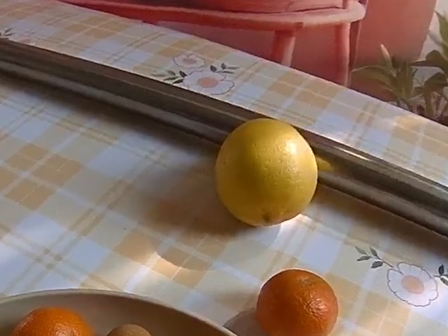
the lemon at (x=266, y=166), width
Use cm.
It's about 5.5cm across.

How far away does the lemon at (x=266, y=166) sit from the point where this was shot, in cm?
The lemon at (x=266, y=166) sits about 26.4cm away.

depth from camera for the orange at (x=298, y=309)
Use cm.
Looks like 22.8cm.

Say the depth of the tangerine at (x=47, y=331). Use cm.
That's 20.8cm.

